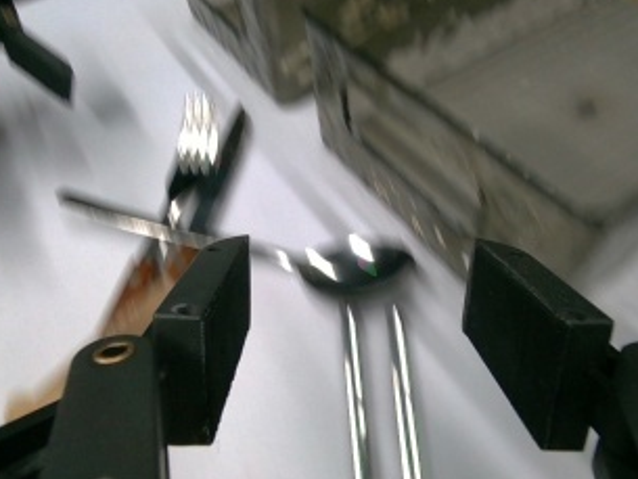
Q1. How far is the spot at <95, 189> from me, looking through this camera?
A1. ~0.256 meters

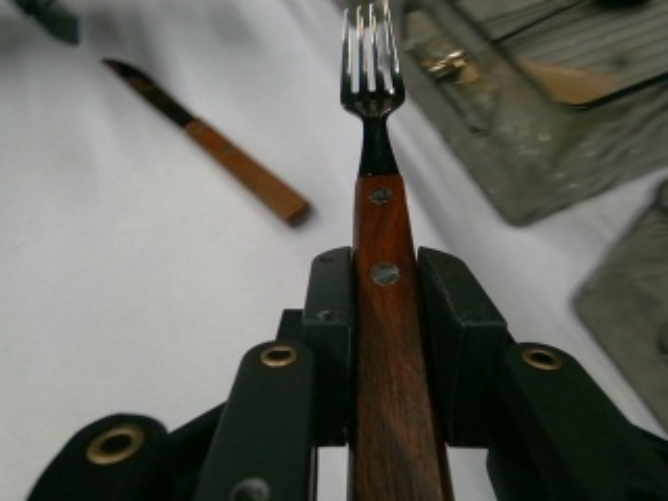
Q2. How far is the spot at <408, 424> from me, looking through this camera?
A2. ~0.068 meters

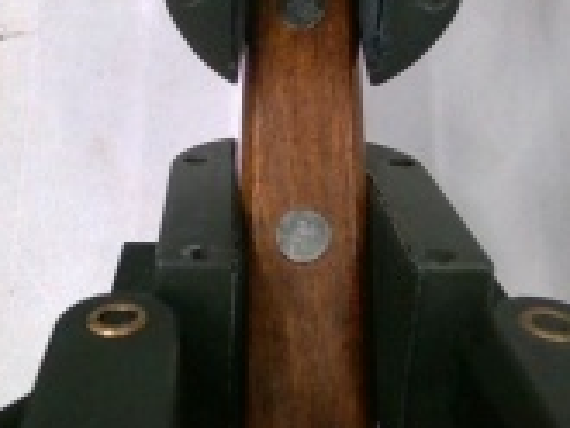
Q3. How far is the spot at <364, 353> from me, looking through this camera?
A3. ~0.073 meters

